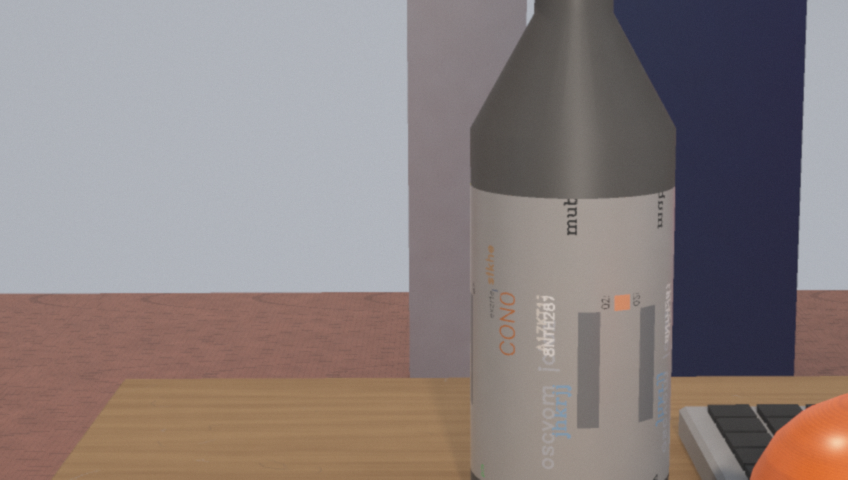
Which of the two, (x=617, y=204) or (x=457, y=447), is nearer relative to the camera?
(x=617, y=204)

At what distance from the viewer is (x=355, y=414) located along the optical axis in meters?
0.674

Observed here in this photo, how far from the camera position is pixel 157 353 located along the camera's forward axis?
428.5 centimetres

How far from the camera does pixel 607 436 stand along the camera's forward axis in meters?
0.520

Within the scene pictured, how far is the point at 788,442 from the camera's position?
1.396ft

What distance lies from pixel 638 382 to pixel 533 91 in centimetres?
10.0

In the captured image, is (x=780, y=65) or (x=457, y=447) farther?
(x=780, y=65)

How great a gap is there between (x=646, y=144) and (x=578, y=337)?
6.5 centimetres

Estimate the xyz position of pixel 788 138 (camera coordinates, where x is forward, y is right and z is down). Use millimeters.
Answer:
(3558, 807, -225)

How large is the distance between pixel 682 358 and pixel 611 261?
3.192m

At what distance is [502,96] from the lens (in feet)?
1.706

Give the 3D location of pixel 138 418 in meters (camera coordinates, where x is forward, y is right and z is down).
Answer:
(0.670, -0.119, 0.074)

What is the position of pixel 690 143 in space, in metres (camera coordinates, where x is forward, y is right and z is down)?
(3.562, 0.591, -0.214)

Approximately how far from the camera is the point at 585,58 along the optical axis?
1.676ft

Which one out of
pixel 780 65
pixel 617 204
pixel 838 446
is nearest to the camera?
pixel 838 446

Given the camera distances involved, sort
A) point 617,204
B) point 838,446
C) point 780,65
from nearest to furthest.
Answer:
point 838,446, point 617,204, point 780,65

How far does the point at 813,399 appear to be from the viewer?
692mm

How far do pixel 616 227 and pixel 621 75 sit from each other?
0.049 metres

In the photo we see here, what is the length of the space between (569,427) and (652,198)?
7.8 centimetres

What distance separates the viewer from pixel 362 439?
2.096 ft

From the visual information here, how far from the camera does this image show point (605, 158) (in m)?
0.504

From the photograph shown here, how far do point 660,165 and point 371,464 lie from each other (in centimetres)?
17.1

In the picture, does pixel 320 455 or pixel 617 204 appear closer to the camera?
pixel 617 204
